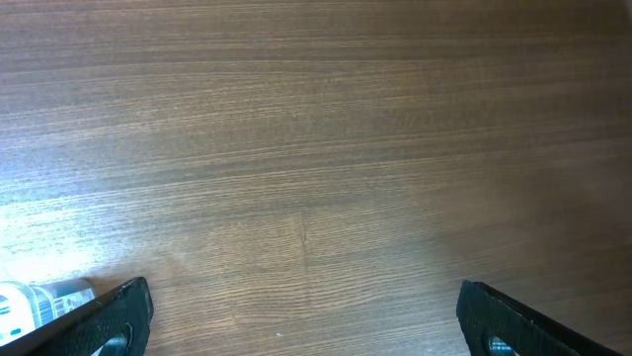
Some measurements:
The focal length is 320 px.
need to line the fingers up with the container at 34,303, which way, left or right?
left
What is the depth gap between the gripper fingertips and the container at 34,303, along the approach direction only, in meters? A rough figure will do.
~0.10 m
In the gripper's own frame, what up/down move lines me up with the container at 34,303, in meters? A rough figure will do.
down 0.11 m
